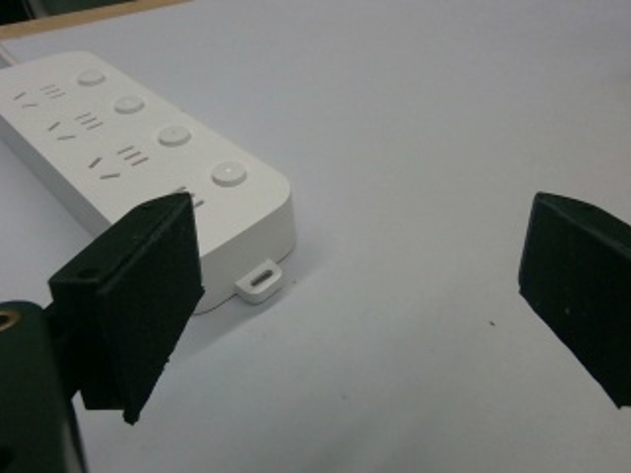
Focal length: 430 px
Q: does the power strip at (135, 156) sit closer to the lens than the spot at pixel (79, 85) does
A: yes
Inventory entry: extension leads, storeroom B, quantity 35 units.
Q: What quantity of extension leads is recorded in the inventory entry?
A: 35 units
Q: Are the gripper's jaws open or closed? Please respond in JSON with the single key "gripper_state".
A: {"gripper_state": "open"}
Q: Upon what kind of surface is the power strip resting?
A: A pale, flat surface
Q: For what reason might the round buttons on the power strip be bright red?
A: They are white, not red.
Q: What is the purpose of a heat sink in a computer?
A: A heat sink draws heat away from components such as the processor to prevent overheating.
